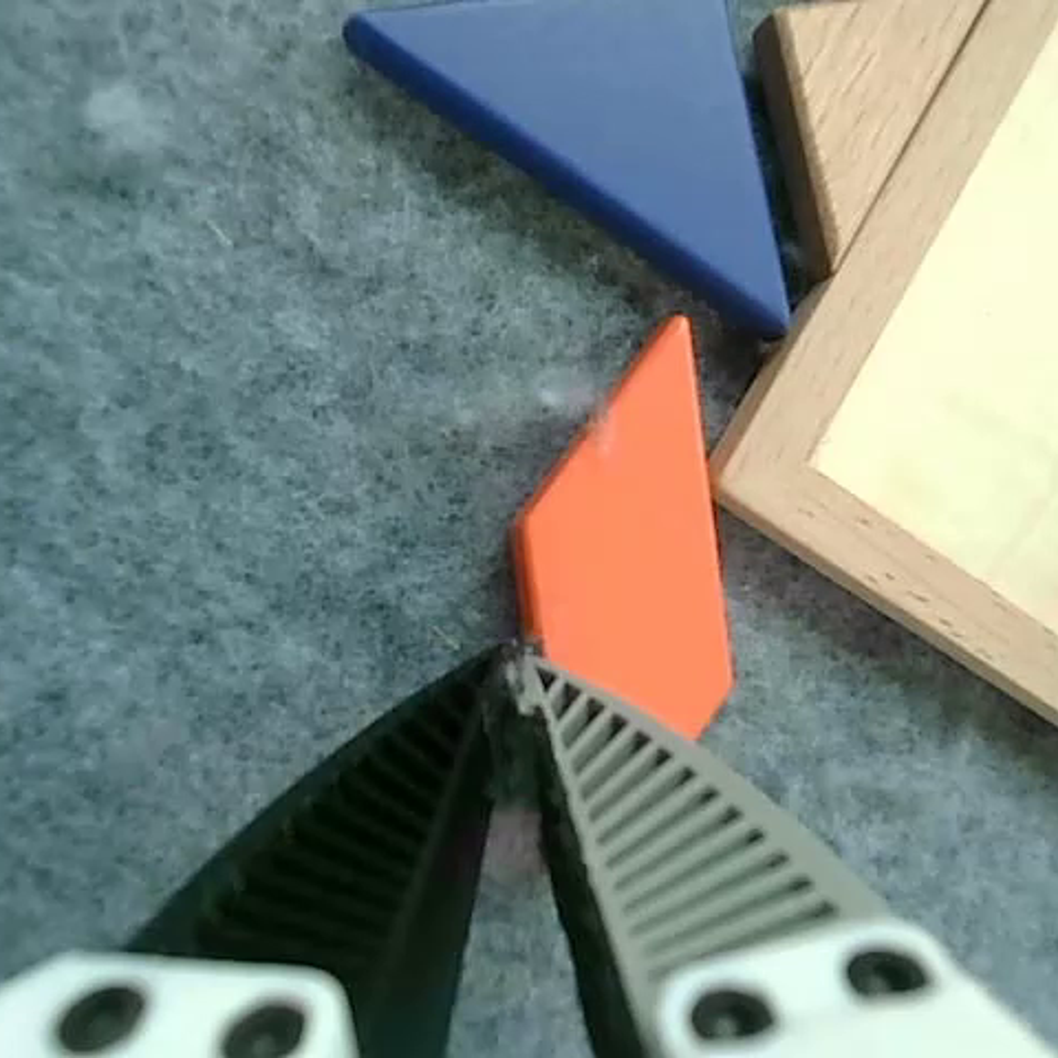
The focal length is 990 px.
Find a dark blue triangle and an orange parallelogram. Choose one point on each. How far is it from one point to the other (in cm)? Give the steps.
Dark blue triangle: at (602, 131), depth ≈ 11.9 cm
Orange parallelogram: at (624, 552), depth ≈ 12.1 cm
Offset across the image ≈ 5.0 cm
Depth offset = 12.1 - 11.9 = 0.2 cm
Total distance = √(offset across the image² + depth offset²) = √(5.0² + 0.2²) = 5.0 cm
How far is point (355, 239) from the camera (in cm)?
12.1
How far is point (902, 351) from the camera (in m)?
0.135
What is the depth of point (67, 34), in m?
0.112
